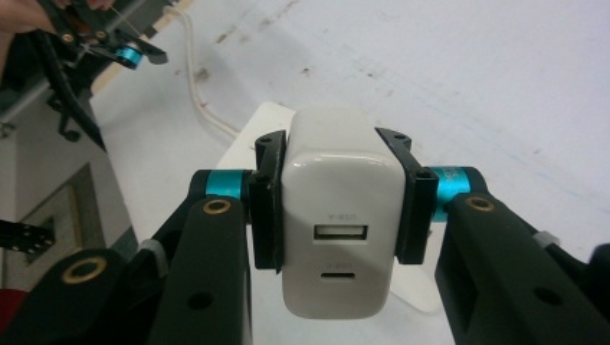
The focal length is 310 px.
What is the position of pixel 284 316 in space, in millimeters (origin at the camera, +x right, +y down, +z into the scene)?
(-16, 111, 239)

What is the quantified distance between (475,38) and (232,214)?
0.296 metres

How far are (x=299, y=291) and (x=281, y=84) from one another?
29.0cm

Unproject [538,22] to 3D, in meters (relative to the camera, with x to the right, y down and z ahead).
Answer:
(0.197, -0.126, 0.261)

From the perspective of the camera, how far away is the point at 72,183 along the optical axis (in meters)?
1.691

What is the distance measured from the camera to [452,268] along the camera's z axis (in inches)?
2.95

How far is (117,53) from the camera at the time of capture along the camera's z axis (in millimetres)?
250

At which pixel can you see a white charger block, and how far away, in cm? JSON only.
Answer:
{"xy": [338, 216], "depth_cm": 8.5}

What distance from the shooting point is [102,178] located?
1.595 meters

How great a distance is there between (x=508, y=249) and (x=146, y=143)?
42.2 cm

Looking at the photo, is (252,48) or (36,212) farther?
(36,212)

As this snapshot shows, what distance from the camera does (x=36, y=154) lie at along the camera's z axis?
2.022m

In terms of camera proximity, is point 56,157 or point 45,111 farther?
point 45,111

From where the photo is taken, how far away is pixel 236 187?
90 mm

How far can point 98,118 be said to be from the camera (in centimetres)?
47.6

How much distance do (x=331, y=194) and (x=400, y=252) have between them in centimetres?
2.8

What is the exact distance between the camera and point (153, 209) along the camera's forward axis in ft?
1.130

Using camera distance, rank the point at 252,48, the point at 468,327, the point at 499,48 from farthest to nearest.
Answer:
the point at 252,48
the point at 499,48
the point at 468,327
